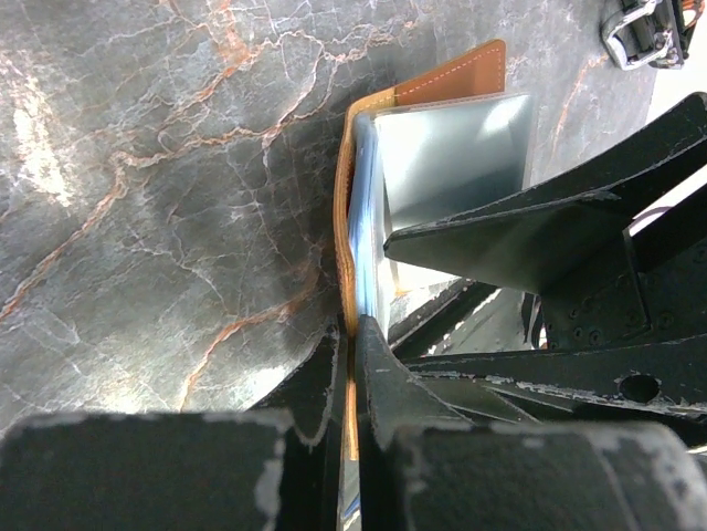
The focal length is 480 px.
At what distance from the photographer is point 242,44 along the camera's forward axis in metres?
0.139

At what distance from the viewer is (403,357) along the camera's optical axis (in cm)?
27.5

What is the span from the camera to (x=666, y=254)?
172 millimetres

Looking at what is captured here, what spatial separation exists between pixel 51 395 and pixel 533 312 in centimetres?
38.2

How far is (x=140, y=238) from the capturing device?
0.132 m

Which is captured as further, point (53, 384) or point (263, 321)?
point (263, 321)

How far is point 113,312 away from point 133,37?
7.1 centimetres

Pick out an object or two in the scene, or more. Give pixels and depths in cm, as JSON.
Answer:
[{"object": "pale sleeves", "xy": [452, 155], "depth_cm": 19.1}]

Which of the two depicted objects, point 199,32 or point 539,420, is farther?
point 539,420

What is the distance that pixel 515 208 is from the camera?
17.4 centimetres

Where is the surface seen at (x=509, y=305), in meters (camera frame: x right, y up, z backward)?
(0.124, -0.032, -0.379)

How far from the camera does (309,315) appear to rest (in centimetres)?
19.6

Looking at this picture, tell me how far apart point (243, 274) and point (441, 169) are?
0.292ft

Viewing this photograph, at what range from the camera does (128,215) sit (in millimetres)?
127

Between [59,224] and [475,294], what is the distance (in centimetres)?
27.3

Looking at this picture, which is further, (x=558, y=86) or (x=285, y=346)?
(x=558, y=86)

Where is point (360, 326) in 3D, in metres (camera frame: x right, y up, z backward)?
(0.002, -0.017, -0.130)

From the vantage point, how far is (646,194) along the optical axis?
16.1cm
